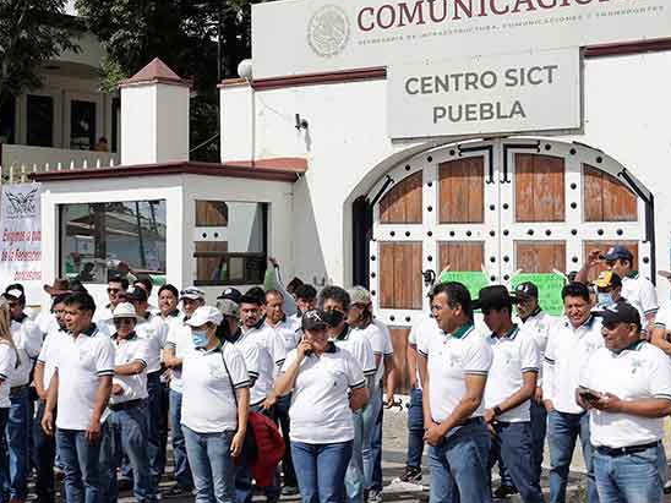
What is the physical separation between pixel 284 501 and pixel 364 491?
1.13m

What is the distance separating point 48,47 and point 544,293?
14.0 m

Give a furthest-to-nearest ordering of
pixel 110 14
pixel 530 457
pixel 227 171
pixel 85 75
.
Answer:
pixel 85 75, pixel 110 14, pixel 227 171, pixel 530 457

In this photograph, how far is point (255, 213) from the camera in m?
14.6

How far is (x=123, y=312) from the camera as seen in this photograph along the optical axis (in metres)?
7.98

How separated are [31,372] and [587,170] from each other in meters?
7.11

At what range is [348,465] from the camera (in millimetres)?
7258

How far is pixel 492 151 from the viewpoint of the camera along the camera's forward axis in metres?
13.9

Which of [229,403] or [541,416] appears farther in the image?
[541,416]

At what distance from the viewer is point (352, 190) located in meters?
14.6

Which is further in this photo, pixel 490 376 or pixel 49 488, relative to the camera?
pixel 49 488

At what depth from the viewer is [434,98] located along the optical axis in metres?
14.0

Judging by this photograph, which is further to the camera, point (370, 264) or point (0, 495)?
point (370, 264)

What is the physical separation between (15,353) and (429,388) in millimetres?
3238

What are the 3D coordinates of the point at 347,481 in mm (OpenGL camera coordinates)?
(74, -1528, -7624)

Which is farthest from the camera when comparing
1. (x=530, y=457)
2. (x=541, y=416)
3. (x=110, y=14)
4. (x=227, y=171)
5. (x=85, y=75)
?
(x=85, y=75)

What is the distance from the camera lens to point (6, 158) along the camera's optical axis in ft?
93.7

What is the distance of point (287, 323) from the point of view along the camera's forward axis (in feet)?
31.1

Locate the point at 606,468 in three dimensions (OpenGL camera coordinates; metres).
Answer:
(1.42, -1.15, -6.20)

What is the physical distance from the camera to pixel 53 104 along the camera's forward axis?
104 feet

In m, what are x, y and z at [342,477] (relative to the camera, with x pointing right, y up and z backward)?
(0.04, -1.34, -6.79)

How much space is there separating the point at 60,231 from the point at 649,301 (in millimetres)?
8178

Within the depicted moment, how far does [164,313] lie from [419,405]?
2.52 meters
